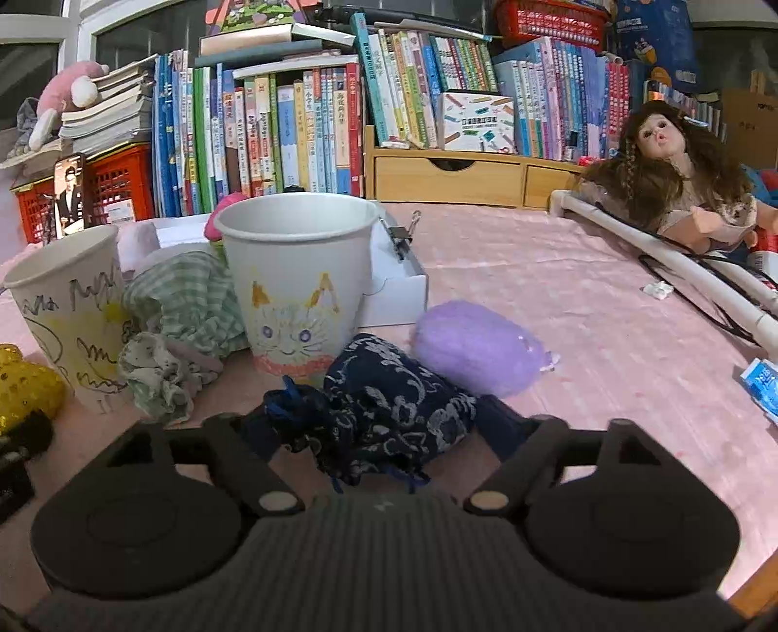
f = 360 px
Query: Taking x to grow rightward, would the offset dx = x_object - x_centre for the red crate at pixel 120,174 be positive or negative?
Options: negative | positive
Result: negative
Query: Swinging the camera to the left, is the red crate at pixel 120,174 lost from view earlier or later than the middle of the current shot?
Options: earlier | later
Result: later
